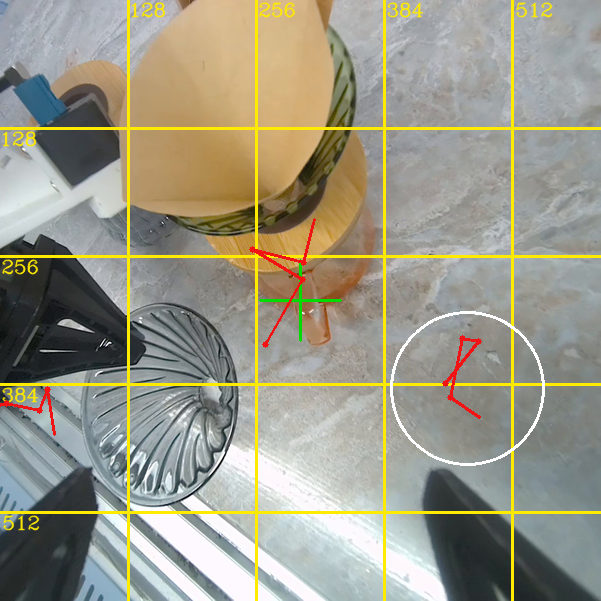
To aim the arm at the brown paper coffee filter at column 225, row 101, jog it 1.2 centimeters left and 8.7 centimeters up.
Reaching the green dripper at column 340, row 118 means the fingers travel 2.9 centimeters right, 8.2 centimeters up and 7.1 centimeters forward.
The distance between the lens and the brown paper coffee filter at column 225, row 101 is 14.0 centimeters.
